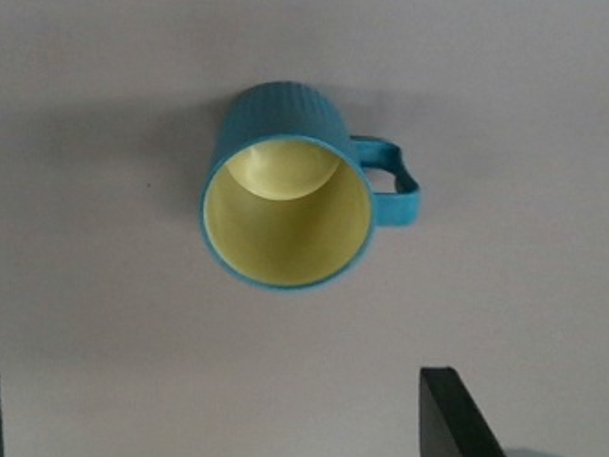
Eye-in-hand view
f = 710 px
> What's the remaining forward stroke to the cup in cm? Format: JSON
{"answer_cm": 24.6}
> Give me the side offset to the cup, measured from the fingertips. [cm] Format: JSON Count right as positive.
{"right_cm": 3.3}
